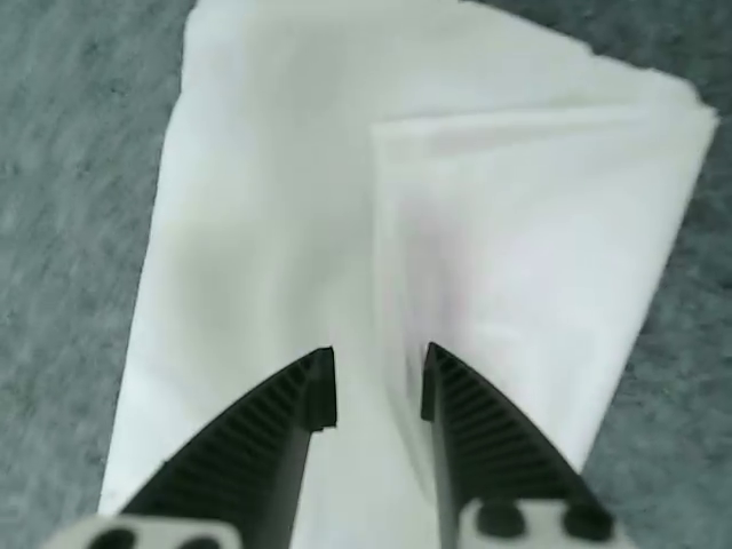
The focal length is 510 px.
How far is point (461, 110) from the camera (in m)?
0.138
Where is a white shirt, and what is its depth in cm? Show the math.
Location: (264, 172)
Edges: (151, 231), (639, 324)
Span in pixels = √((639 - 151)² + (324 - 231)²) = 497 px
Physical span ≈ 14.8 cm
Depth = focal length · physical span / span in pixels = 510 · 14.8 / 497 = 15.2 cm
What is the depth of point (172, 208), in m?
0.160
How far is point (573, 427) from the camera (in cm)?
14.1
